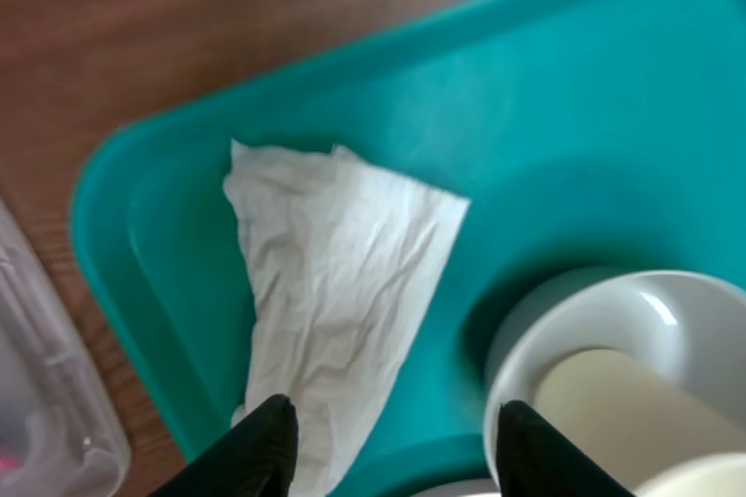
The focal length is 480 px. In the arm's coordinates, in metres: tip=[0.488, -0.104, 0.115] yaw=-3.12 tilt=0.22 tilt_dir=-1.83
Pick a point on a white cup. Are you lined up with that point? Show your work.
White cup: at (739, 483)
Going straight down, the gripper lands at: (383, 282)
Error right in the picture ≈ 0.107 m
Error up in the picture ≈ -0.047 m
Picture right, in the arm's axes = (cos(yaw), sin(yaw)) = (cos(-3.12), sin(-3.12)) = (-1.000, -0.022)
Picture up, in the arm's axes = (-sin(yaw), cos(yaw)) = (0.022, -1.000)
Move = error right * picture right + error up * picture up = 0.107 * (-1.000, -0.022) + (-0.047) * (0.022, -1.000) = (-0.108, 0.045) m
Target = tip + move = (0.488, -0.104) + (-0.108, 0.045) = (0.380, -0.059) m
Distance to move = sqrt((-0.108)^2 + 0.045^2) = 0.117 m
Lined up (within 0.02 m)? 0.117 >= 0.02, so no
